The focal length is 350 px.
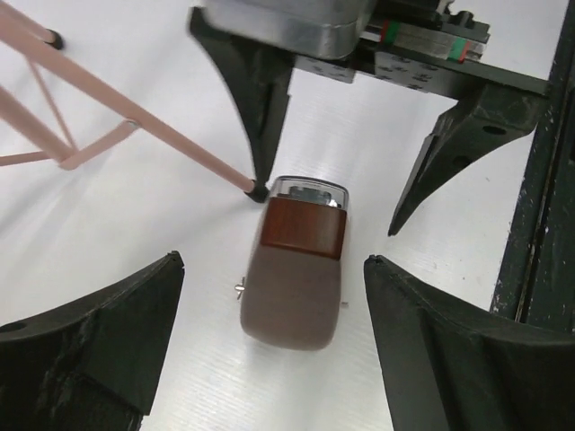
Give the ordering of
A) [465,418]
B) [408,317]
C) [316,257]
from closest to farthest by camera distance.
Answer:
[465,418] → [408,317] → [316,257]

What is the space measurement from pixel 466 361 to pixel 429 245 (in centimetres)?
31.7

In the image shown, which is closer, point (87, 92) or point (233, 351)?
point (87, 92)

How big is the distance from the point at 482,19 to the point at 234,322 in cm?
50.6

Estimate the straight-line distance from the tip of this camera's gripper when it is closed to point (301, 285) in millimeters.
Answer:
38

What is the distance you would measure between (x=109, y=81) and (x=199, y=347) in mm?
338

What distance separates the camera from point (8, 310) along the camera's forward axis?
0.34 metres

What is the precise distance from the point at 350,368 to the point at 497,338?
0.29 m

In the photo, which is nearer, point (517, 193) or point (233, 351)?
point (233, 351)

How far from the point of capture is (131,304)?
0.10 meters

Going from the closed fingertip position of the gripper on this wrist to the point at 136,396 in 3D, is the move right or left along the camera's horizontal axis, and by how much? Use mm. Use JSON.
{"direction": "left", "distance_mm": 39}

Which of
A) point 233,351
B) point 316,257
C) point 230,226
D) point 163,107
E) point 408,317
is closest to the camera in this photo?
point 408,317

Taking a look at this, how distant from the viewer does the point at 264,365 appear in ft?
1.06

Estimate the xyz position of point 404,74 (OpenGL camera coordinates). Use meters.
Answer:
(0.048, 0.060, -0.145)

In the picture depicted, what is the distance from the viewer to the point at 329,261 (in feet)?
0.53

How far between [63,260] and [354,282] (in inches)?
11.64

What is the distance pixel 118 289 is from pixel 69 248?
31.2 cm

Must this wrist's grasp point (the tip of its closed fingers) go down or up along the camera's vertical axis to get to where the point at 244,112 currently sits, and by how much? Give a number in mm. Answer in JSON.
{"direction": "up", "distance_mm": 77}

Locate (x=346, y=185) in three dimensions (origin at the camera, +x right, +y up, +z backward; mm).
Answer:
(62, 38, -386)

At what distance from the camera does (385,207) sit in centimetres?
37.8

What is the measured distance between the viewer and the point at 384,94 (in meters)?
0.43

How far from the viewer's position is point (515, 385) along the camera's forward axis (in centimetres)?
5.5

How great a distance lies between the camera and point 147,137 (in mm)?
403

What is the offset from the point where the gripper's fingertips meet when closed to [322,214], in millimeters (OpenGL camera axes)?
(22, 21, -15)

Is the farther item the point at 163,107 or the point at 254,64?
the point at 163,107

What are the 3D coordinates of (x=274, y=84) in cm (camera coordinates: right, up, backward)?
(-0.8, 7.4, -19.1)

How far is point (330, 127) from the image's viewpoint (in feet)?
1.35
